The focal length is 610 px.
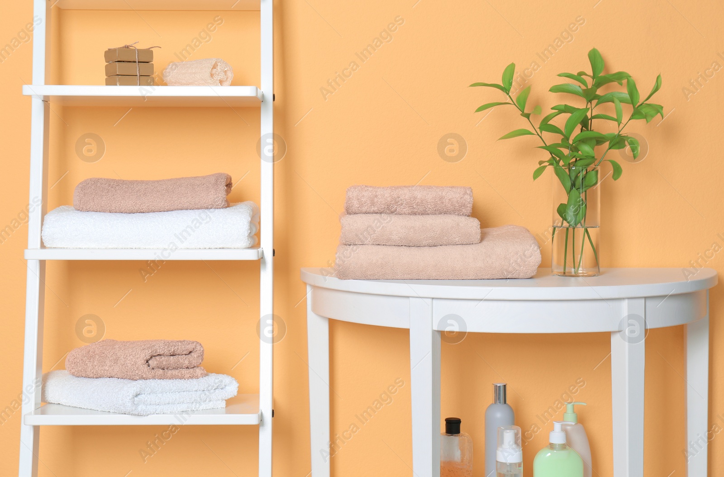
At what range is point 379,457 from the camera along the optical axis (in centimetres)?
134

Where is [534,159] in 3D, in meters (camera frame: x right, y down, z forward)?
(0.37, -0.17, 1.32)

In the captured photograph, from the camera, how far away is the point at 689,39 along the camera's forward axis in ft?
4.29

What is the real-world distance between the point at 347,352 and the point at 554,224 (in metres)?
0.51

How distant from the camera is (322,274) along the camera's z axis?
113cm

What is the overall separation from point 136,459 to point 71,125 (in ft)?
2.38

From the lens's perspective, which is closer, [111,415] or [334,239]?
[111,415]

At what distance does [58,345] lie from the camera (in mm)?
1300

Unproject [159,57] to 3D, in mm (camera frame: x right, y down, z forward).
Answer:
(-430, -384, 1289)

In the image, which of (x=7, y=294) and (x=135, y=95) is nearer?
(x=135, y=95)

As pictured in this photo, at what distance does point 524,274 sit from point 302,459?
2.15 ft

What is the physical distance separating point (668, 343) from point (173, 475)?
111 centimetres

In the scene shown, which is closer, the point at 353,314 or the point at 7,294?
the point at 353,314

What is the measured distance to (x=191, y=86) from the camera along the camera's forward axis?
1.08 m

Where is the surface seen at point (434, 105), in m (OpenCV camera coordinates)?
(0.16, -0.29, 1.31)

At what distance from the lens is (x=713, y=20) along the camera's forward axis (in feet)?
4.28

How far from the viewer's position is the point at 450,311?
0.92m

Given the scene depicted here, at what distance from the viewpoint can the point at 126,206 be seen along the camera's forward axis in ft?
3.62

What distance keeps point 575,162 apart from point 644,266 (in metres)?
0.34

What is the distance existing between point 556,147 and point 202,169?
73cm

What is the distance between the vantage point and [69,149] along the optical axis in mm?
1287
